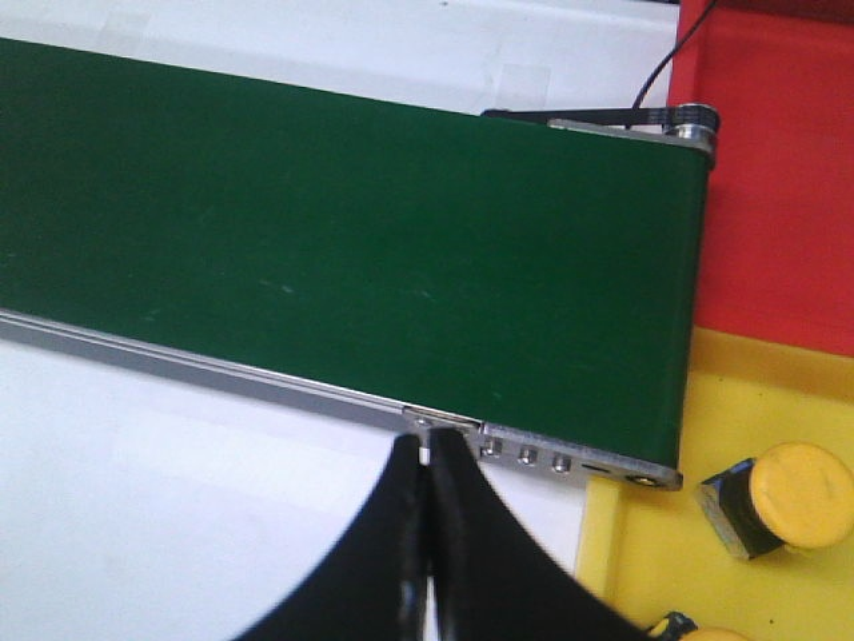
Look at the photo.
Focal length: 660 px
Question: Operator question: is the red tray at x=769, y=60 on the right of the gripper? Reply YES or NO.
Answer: YES.

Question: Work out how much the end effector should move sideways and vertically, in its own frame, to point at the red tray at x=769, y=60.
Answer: 8.2 inches to the right, 2.7 inches up.

